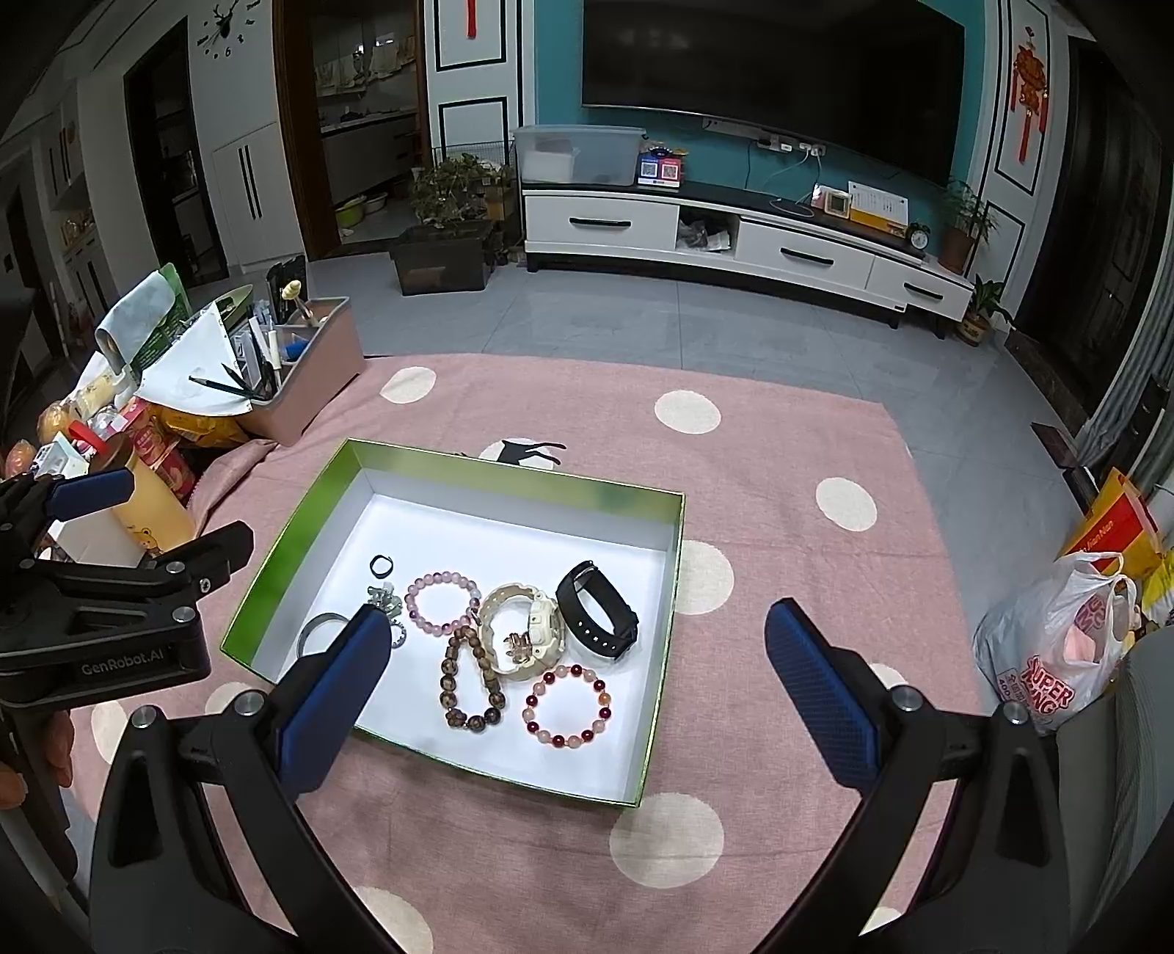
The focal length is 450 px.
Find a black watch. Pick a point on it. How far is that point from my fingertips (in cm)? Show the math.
Where the fingertips would meet: pixel (584, 601), depth ≈ 12.9 cm
Black watch: pixel (588, 577), depth ≈ 32.5 cm
Forward = object depth − fingertip depth = 32.5 − 12.9 = 19.6 cm
Right of the fingertips ≈ 0.5 cm
Down from the fingertips ≈ 3.8 cm
Distance = √(forward² + right² + down²) = √(19.6² + 0.5² + 3.8²) = 20.0 cm
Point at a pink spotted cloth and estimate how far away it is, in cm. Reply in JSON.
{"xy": [515, 849], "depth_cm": 20.6}
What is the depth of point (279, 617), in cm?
27.2
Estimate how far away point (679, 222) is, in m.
1.553
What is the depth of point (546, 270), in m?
1.778
